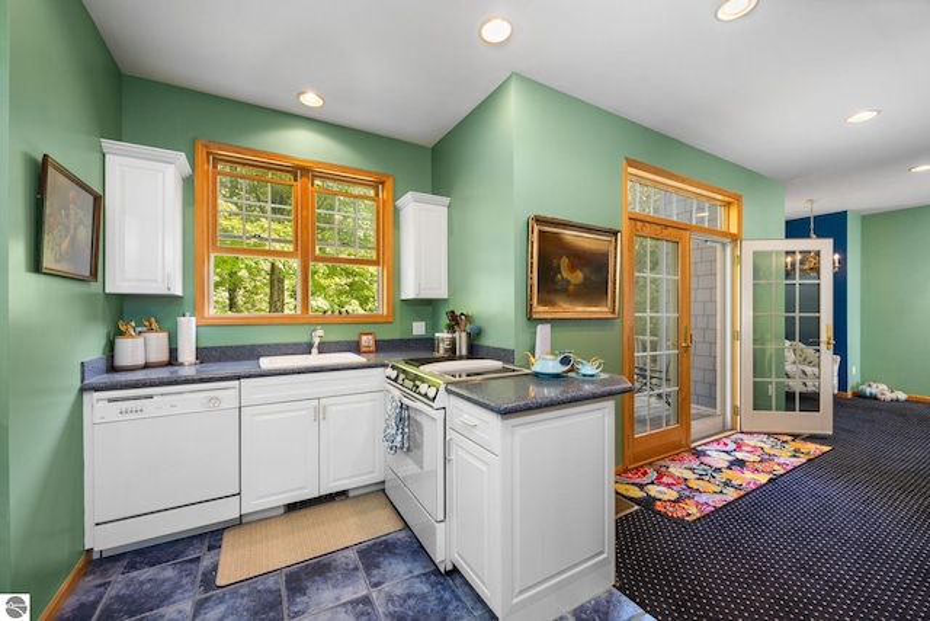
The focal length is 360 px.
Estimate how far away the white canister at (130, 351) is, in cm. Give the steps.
Opposite edges: (128, 336), (128, 370)
True size ≈ 20.5 cm
Size in the image = 370 - 336 = 34 px
Depth = focal length × true size / size in the image = 360 × 20.5 / 34 = 217.1 cm
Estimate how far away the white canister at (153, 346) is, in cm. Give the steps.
Opposite edges: (155, 330), (155, 367)
True size ≈ 23.5 cm
Size in the image = 367 - 330 = 37 px
Depth = focal length × true size / size in the image = 360 × 23.5 / 37 = 228.6 cm
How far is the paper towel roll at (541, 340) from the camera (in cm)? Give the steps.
Opposite edges: (542, 323), (542, 356)
True size ≈ 21.3 cm
Size in the image = 356 - 323 = 33 px
Depth = focal length × true size / size in the image = 360 × 21.3 / 33 = 232.4 cm
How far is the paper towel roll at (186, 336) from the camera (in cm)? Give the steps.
Opposite edges: (186, 313), (186, 365)
True size ≈ 35.0 cm
Size in the image = 365 - 313 = 52 px
Depth = focal length × true size / size in the image = 360 × 35.0 / 52 = 242.3 cm
